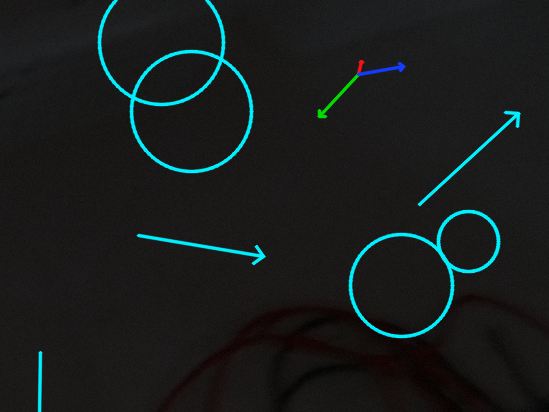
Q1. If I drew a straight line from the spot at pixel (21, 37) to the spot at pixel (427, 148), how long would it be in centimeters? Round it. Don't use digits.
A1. twenty-four centimetres

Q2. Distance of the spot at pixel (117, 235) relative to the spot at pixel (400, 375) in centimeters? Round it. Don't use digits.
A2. thirteen centimetres

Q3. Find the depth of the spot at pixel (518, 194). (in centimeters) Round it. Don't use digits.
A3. thirty-nine centimetres

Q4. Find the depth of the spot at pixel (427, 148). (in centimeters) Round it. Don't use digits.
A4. thirty-nine centimetres

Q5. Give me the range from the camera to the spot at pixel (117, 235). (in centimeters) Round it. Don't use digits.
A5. thirty centimetres

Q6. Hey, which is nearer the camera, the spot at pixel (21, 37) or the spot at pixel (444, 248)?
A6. the spot at pixel (21, 37)

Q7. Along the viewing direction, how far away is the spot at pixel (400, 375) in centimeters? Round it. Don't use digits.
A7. thirty centimetres

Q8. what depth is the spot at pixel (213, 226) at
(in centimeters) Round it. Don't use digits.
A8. thirty-two centimetres

